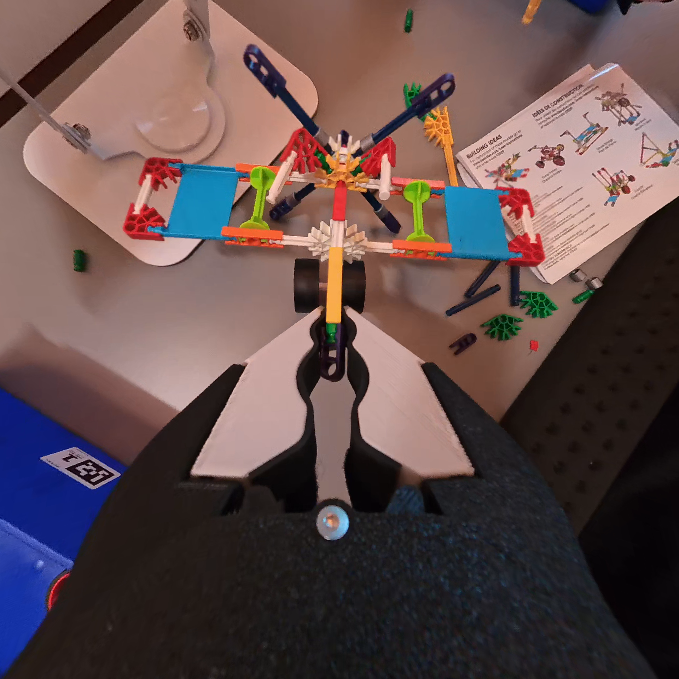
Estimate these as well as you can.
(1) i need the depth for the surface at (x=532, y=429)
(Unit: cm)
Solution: 23.8
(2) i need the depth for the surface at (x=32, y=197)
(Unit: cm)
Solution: 24.3
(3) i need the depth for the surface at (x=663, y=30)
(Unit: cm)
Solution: 30.0
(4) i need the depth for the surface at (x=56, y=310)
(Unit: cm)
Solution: 23.6
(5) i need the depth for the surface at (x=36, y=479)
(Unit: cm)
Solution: 16.5
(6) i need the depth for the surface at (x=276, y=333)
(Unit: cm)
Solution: 24.8
